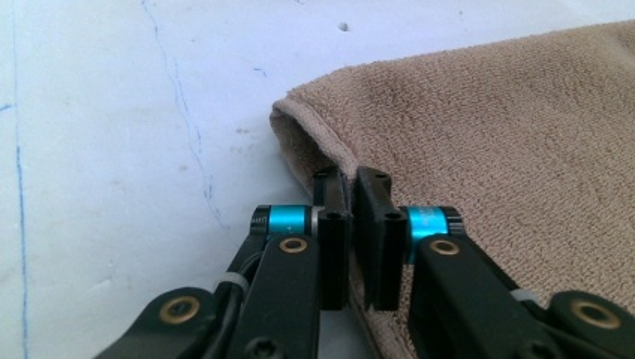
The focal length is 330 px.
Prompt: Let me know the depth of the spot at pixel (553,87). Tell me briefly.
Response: Approximately 15.1 centimetres.

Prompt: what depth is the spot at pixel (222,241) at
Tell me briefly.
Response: Around 10.3 centimetres.

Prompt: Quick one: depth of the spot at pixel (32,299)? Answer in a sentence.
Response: It's 8.6 centimetres away.

